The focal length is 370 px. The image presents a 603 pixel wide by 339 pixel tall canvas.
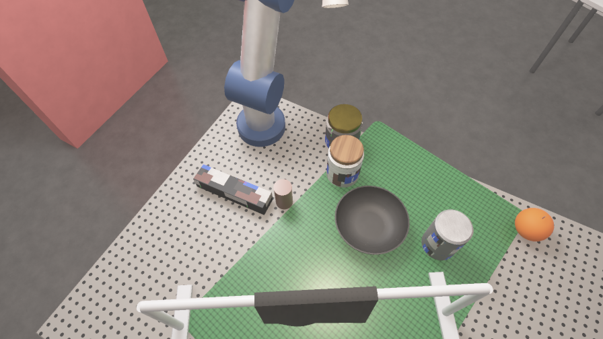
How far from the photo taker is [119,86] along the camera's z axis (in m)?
1.860

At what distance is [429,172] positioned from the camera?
0.919m

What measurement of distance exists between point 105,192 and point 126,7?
0.851 metres

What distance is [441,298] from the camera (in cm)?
75.3

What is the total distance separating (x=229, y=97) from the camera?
0.858 meters

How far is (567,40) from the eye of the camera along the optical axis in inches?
84.74

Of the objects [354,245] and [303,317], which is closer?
[303,317]

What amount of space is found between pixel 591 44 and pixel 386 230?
213.7 centimetres

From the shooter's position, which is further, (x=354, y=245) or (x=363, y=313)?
(x=354, y=245)

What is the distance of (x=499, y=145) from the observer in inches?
70.04

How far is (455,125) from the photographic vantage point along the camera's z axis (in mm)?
1844

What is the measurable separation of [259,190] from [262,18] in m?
0.368

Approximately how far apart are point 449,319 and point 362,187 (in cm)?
32.1

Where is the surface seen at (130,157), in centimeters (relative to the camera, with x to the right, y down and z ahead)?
(-81.3, -5.6, 176.7)

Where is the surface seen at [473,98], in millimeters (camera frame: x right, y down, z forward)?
(896, -370, 1932)

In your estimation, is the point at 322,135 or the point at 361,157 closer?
the point at 361,157

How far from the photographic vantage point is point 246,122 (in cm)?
95.1
